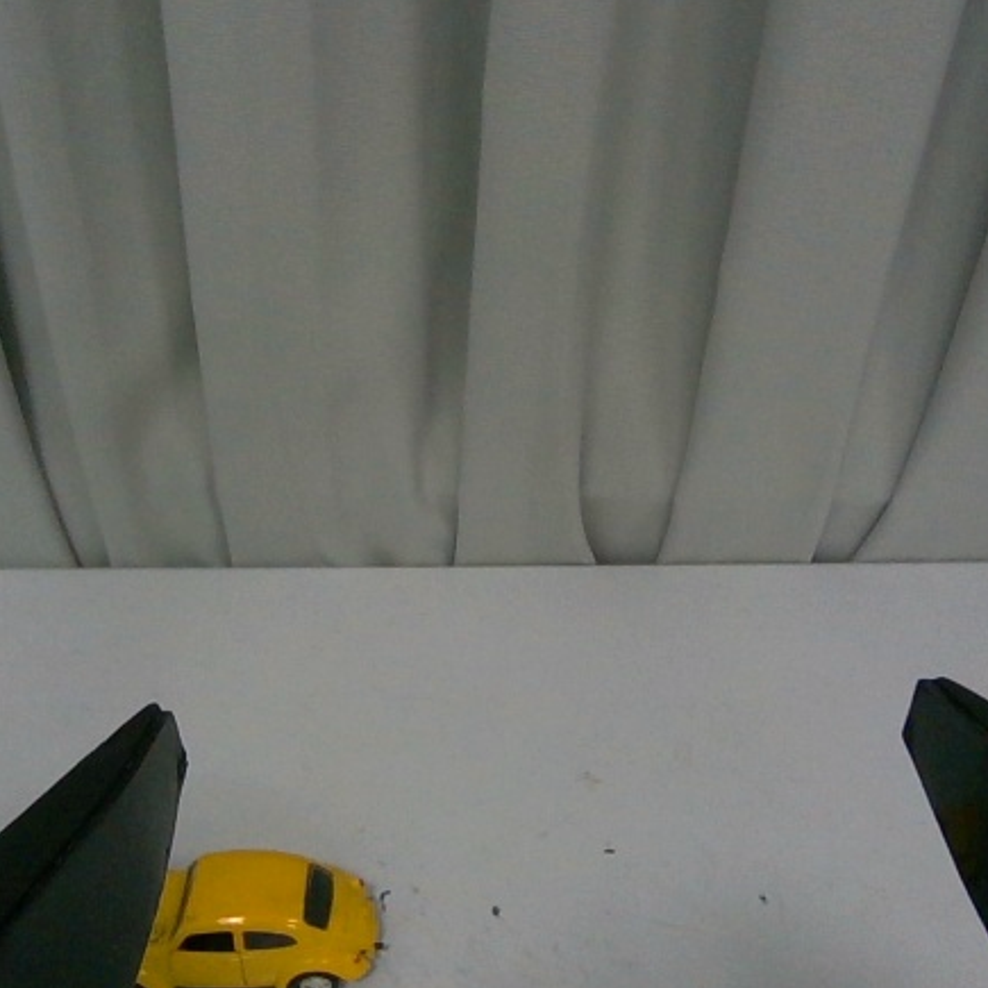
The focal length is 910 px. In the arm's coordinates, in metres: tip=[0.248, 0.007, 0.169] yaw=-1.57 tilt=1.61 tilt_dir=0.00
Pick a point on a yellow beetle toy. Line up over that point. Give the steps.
Yellow beetle toy: at (255, 927)
Spot straight below the gripper: below the picture
Error right in the picture: about -0.073 m
Error up in the picture: about 0.129 m
Picture right, in the arm's axes = (cos(yaw), sin(yaw)) = (cos(-1.57), sin(-1.57)) = (0.001, -1.000)
Picture up, in the arm's axes = (-sin(yaw), cos(yaw)) = (1.000, 0.001)
Move = error right * picture right + error up * picture up = -0.073 * (0.001, -1.000) + 0.129 * (1.000, 0.001) = (0.129, 0.073) m
Target = tip + move = (0.248, 0.007) + (0.129, 0.073) = (0.377, 0.080) m
Length of the move = sqrt(0.129^2 + 0.073^2) = 0.148 m
Already lined up (within 0.02 m)? 0.148 >= 0.02, so no
